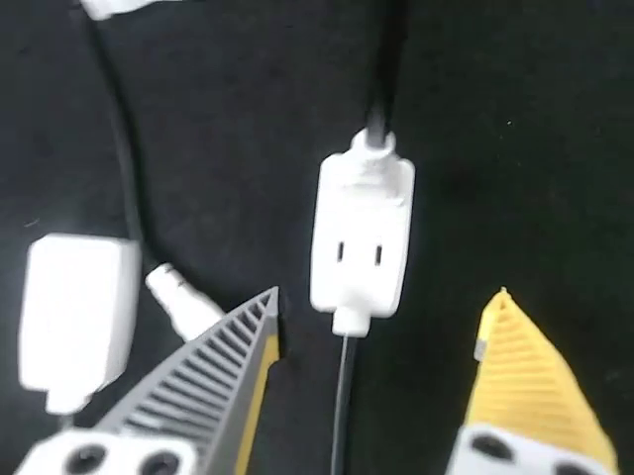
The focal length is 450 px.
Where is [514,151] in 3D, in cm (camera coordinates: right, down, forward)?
(7.4, -2.9, 16.2)

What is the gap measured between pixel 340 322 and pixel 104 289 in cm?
7.9

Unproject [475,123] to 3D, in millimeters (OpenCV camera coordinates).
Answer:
(62, -39, 165)

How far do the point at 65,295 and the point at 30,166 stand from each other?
0.063 metres

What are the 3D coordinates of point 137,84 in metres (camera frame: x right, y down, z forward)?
(-0.067, -0.058, 0.180)

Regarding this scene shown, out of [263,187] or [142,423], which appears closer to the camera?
[142,423]

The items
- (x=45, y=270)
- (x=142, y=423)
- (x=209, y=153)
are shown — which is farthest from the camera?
(x=209, y=153)

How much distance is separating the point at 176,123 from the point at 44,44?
0.223 feet

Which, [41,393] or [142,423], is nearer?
[142,423]

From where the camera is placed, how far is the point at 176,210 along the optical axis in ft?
0.566

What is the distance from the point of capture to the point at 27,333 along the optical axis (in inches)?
5.92

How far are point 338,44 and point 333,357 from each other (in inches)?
4.63

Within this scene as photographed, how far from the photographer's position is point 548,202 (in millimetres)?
159

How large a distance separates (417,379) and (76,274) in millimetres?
121

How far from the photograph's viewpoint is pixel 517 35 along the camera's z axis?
16.7 centimetres

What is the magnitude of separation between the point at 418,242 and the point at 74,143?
0.456 feet

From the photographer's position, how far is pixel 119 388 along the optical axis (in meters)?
0.167

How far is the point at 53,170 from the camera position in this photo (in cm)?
17.9

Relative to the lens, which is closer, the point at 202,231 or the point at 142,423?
the point at 142,423

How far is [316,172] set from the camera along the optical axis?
0.169 meters

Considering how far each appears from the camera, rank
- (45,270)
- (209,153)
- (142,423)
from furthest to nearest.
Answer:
(209,153), (45,270), (142,423)

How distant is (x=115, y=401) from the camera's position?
167 mm

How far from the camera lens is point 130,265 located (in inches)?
6.33
